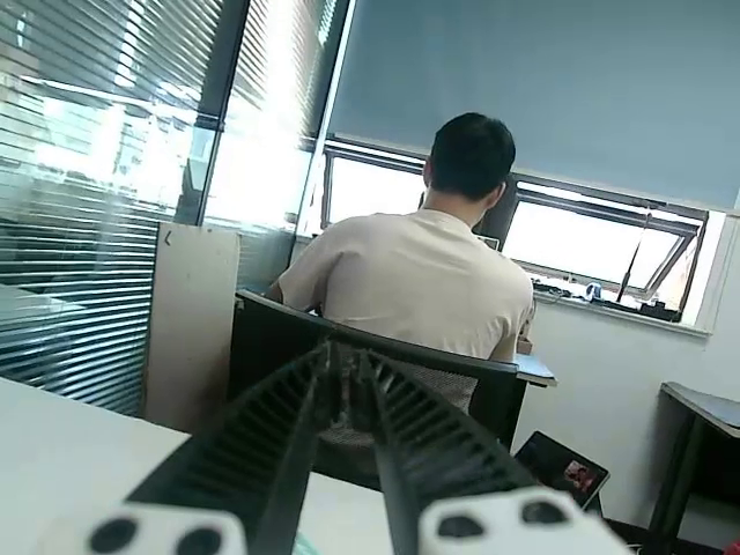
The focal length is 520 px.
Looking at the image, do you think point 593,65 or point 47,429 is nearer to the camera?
point 47,429

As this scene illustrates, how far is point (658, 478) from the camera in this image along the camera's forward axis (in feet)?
7.624

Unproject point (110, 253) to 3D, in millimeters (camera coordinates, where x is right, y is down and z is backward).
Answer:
(-641, -57, -1245)

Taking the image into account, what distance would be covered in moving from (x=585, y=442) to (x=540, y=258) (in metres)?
0.853

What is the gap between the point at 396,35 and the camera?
7.474ft

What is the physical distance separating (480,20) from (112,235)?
1.755 metres

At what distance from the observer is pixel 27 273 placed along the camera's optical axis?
1.036m

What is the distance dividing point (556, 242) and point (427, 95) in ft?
2.869

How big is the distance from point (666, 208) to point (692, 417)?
0.912 metres

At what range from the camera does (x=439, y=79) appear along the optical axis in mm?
2280

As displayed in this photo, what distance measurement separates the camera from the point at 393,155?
236.7 centimetres

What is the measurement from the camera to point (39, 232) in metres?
1.050

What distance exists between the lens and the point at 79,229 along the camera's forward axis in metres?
1.144

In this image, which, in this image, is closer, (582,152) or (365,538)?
(365,538)

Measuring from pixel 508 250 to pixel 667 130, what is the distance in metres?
0.808

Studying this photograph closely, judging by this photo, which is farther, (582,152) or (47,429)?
(582,152)

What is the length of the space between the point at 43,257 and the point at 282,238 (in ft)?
3.833

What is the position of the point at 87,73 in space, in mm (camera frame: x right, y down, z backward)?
(-607, -425, -1084)

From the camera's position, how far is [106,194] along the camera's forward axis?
120.6cm

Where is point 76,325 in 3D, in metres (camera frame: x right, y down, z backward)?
(-0.682, 0.107, -1.178)

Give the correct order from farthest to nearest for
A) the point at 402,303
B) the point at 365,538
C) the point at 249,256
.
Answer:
1. the point at 249,256
2. the point at 402,303
3. the point at 365,538

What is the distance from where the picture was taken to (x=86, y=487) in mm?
481

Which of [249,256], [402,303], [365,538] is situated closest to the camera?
[365,538]
